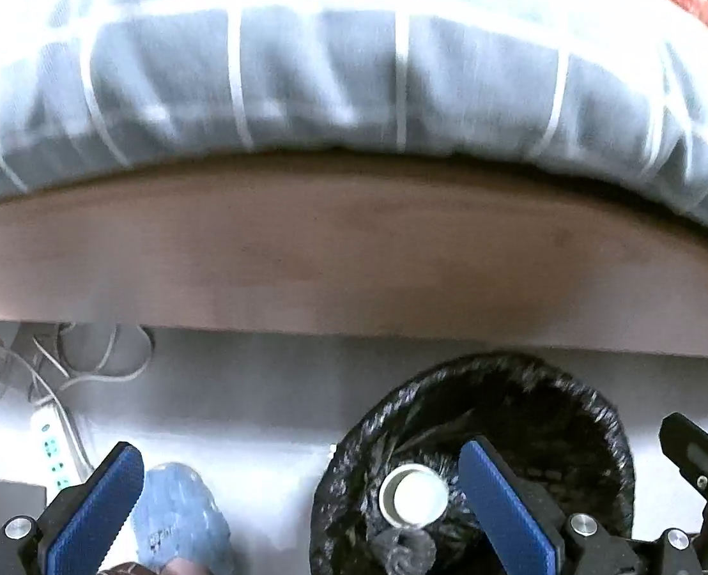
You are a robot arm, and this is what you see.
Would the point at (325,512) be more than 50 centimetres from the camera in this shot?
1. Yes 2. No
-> 2
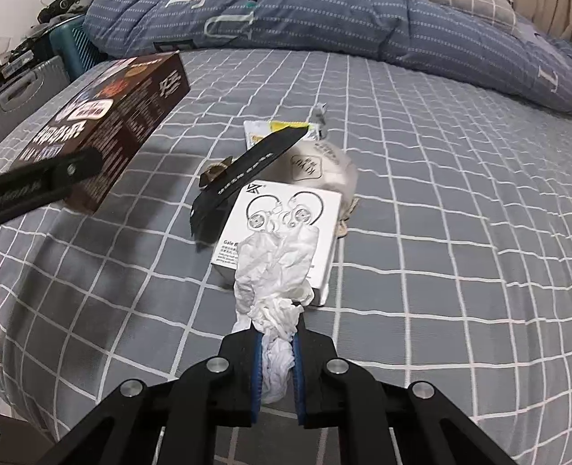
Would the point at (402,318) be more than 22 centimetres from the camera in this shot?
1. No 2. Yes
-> 1
